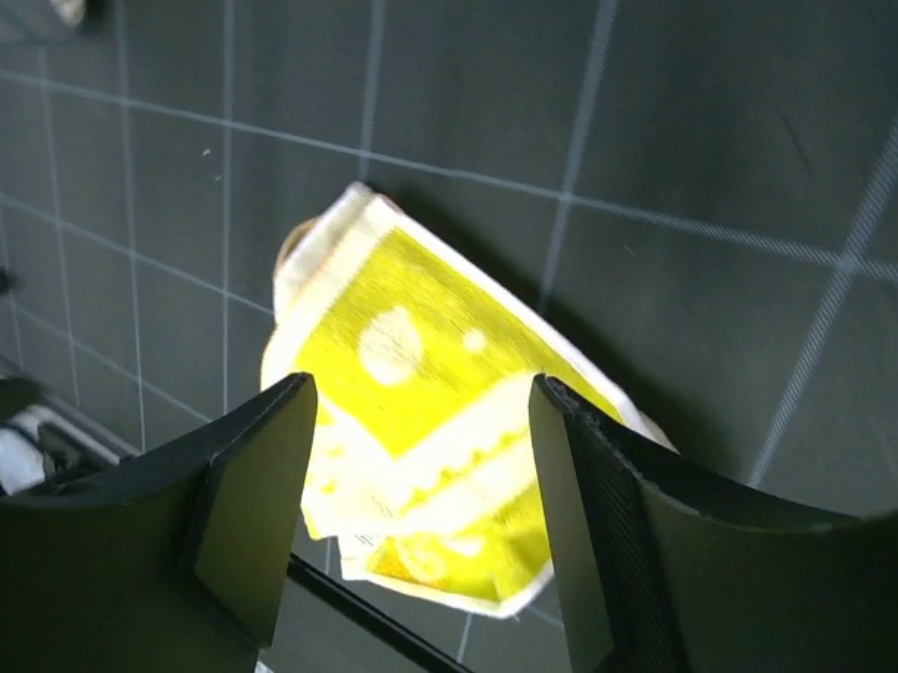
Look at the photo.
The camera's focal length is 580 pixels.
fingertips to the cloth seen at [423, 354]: 121 mm
